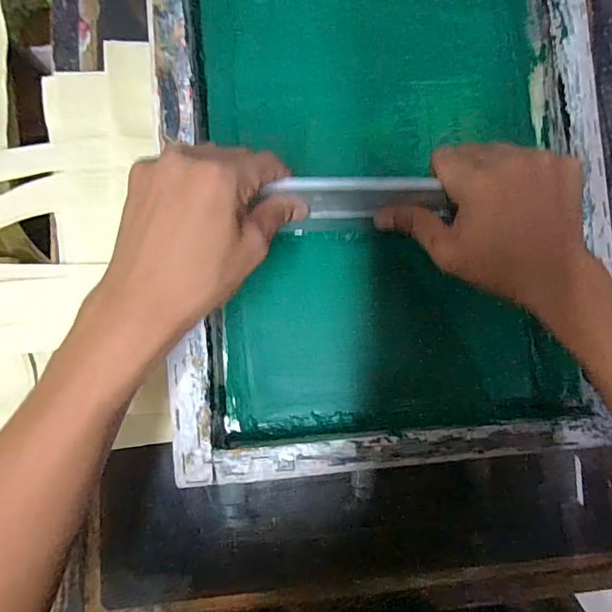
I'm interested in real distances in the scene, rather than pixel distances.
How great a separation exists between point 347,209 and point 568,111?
210 mm

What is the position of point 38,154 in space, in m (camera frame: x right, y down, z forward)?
(-0.212, -0.121, 0.394)

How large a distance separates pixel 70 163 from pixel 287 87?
18.7 cm

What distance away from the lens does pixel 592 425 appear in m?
0.337

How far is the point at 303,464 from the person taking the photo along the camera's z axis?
1.101ft

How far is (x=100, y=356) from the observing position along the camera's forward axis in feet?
0.793

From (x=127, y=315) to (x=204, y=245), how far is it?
0.170ft

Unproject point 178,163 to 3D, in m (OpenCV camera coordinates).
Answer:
(-0.064, -0.073, 0.244)

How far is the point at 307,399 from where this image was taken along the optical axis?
375 mm

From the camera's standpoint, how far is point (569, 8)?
0.356 meters

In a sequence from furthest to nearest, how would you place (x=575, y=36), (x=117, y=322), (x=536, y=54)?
1. (x=536, y=54)
2. (x=575, y=36)
3. (x=117, y=322)

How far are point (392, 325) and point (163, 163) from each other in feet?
0.700

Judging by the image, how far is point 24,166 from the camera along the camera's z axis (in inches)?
15.29

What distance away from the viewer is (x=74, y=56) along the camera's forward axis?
15.67 inches

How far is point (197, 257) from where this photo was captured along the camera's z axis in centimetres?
24.4

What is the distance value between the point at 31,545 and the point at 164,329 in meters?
0.119

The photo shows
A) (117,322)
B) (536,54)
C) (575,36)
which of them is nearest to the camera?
(117,322)

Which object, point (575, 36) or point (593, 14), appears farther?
point (593, 14)

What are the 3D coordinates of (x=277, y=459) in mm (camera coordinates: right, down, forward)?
(-19, 111, 334)

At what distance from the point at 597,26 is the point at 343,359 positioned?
0.396 metres

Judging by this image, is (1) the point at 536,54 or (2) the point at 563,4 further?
(1) the point at 536,54

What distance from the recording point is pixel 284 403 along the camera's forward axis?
1.226 ft
